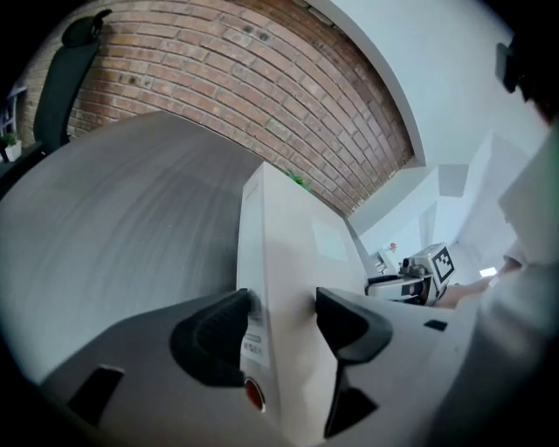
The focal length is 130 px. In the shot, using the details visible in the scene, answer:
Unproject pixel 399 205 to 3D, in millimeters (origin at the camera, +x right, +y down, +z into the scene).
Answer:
(764, -121, 678)

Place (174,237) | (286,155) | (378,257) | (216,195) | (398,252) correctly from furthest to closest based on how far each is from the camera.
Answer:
1. (378,257)
2. (398,252)
3. (286,155)
4. (216,195)
5. (174,237)

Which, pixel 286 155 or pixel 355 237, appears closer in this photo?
pixel 286 155

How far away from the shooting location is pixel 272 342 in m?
0.065

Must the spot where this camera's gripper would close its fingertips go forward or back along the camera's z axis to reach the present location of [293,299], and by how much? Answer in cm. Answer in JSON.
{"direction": "back", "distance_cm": 2.1}

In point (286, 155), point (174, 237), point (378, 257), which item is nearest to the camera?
point (174, 237)

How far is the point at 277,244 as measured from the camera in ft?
0.333

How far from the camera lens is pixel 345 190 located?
797mm

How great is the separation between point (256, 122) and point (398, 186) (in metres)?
0.940

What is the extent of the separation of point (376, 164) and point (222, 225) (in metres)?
0.912

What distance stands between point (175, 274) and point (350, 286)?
20.4cm

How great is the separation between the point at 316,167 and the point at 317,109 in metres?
0.284

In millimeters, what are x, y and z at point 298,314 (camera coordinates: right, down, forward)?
(13, 66, 85)

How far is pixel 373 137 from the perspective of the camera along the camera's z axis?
553 mm

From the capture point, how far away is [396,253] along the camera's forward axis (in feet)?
4.306

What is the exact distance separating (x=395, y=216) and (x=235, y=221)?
1008 mm

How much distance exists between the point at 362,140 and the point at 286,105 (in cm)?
42.8

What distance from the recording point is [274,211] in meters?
0.113

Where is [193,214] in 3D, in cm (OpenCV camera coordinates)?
(-14.1, -1.6, 18.9)

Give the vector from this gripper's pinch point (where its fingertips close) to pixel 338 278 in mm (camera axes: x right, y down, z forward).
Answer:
(52, 4, 16)

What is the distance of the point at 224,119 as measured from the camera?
17.23 inches

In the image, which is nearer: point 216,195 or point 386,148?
point 216,195

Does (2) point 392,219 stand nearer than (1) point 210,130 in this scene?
No

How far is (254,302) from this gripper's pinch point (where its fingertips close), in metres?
0.038

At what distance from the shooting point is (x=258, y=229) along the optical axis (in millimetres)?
103

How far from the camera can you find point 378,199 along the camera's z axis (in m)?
0.800

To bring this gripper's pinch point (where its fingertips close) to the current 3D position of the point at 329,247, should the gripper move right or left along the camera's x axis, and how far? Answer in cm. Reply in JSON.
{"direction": "right", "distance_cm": 4.5}
